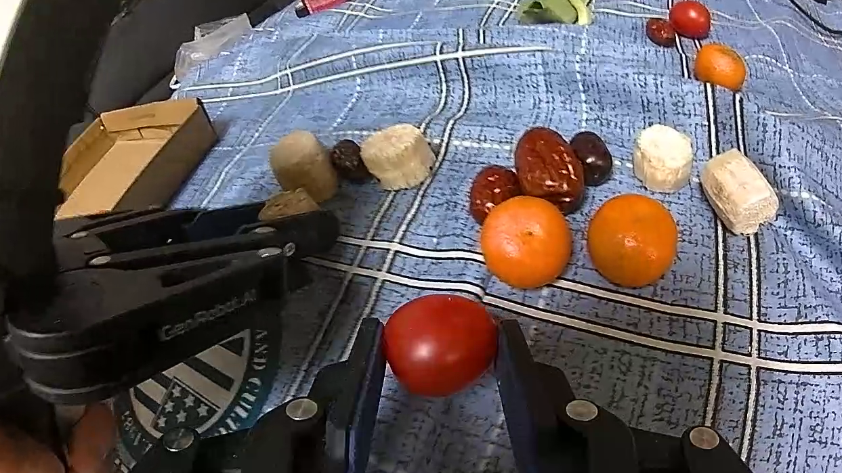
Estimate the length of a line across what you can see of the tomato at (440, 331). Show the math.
Actual size ≈ 2.8 cm
Edges: (440, 294), (440, 396)
Apparent size = 396 - 294 = 102 px
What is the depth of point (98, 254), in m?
0.10
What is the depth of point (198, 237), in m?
0.16
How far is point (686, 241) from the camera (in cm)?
14.7
